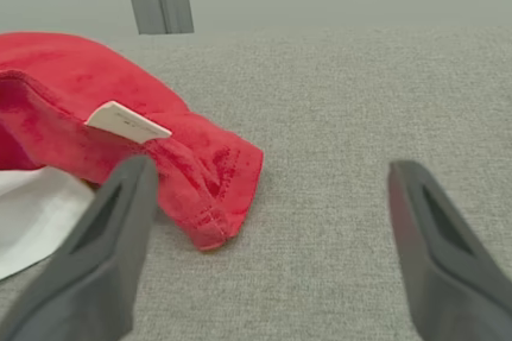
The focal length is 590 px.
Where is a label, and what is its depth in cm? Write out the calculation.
Location: (111, 117)
Edges: (95, 111), (168, 137)
Span in pixels = √((168 − 95)² + (137 − 111)²) = 77 px
True span ≈ 3.1 cm
Distance = focal length × true span ÷ span in pixels = 590 × 3.1 ÷ 77 = 23.8 cm
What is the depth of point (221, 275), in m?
0.241
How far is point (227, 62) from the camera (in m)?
0.406
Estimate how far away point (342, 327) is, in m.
0.217
